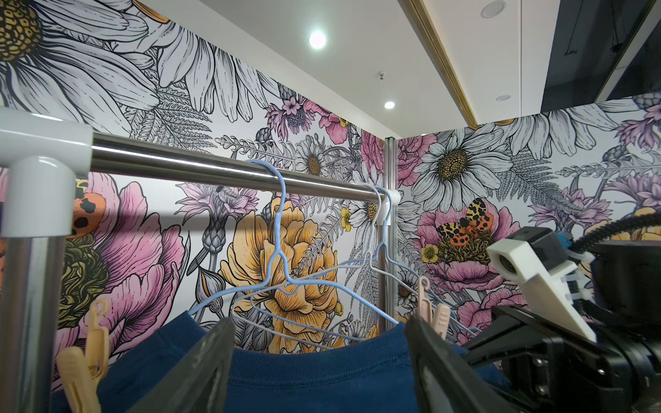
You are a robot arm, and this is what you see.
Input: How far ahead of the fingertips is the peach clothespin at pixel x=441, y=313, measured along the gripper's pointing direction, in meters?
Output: 0.082 m
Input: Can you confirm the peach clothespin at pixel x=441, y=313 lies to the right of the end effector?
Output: Yes
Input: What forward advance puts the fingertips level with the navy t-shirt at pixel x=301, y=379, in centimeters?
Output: 4.6 cm
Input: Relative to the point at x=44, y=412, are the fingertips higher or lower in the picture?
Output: Higher
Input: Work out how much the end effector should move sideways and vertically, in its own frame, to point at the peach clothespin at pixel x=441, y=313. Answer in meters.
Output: 0.108 m to the right, 0.093 m down
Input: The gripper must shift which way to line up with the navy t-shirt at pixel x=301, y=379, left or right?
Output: Left
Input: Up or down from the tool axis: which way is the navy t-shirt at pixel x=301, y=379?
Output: Down
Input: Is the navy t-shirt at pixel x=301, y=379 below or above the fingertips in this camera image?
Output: Below
